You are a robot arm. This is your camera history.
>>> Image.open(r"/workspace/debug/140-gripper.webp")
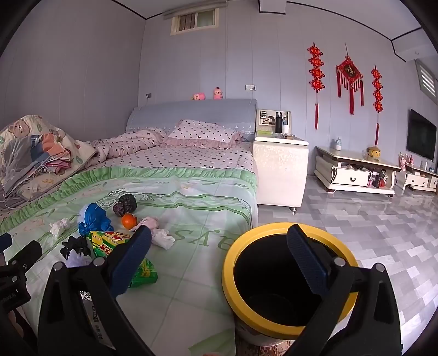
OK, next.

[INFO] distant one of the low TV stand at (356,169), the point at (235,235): The low TV stand at (356,169).
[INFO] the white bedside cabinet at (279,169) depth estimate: 1.3 metres.
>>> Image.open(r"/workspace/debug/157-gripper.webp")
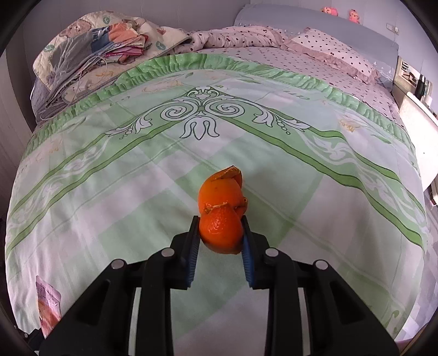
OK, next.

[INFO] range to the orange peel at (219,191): 0.1 metres.
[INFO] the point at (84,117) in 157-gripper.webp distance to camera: 0.3 metres.
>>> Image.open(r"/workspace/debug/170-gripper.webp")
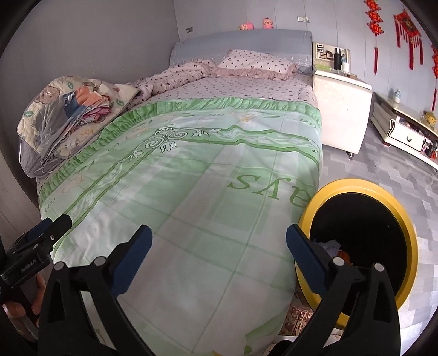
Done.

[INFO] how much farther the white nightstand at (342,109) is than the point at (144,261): 0.6 metres.
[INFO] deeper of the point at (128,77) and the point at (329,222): The point at (128,77).
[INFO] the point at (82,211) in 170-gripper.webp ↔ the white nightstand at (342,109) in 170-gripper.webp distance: 1.4 metres.
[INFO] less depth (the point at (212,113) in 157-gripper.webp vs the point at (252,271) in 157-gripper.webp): The point at (252,271) in 157-gripper.webp.
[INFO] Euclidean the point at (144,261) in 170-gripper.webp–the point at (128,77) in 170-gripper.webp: 2.2 metres.
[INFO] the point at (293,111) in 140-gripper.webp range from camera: 2.1 metres.
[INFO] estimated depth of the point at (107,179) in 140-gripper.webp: 0.8 metres.
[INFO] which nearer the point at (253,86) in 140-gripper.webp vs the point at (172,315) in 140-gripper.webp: The point at (172,315) in 140-gripper.webp.
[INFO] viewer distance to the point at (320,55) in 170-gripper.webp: 1.2 metres.
